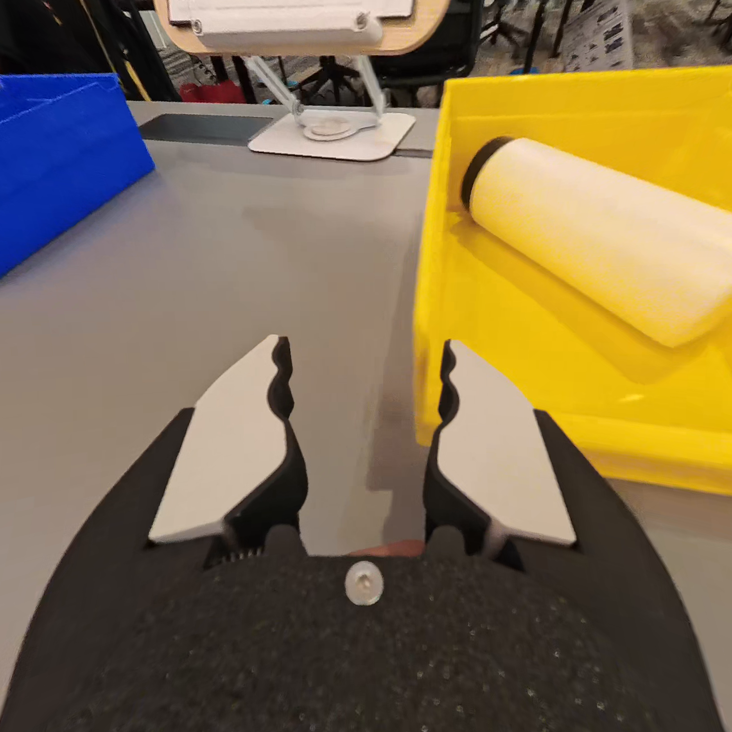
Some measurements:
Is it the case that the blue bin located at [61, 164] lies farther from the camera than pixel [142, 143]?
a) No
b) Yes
a)

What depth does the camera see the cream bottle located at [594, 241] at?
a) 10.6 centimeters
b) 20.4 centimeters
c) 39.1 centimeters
b)

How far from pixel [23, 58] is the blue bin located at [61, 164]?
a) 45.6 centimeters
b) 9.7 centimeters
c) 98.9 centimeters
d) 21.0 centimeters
c)

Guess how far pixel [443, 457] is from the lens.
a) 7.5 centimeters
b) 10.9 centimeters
a)

